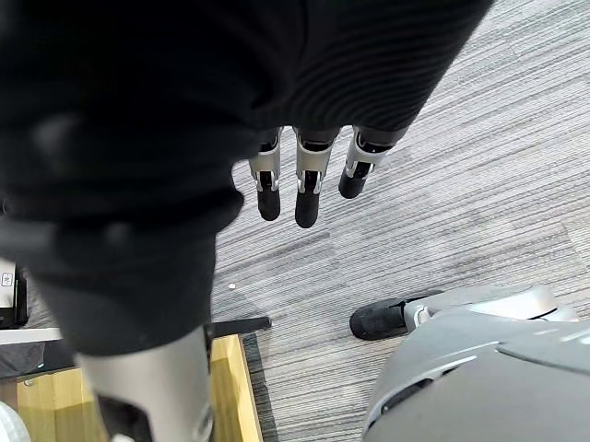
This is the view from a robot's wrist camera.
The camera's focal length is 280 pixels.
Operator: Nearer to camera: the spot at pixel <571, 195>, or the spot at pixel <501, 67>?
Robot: the spot at pixel <571, 195>
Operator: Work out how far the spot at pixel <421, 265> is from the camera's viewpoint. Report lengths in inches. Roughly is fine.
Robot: 20 inches
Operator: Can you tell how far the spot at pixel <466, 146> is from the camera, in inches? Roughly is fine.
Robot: 20 inches
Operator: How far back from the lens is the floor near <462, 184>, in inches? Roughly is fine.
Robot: 20 inches
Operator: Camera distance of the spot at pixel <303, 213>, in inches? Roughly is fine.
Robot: 8 inches
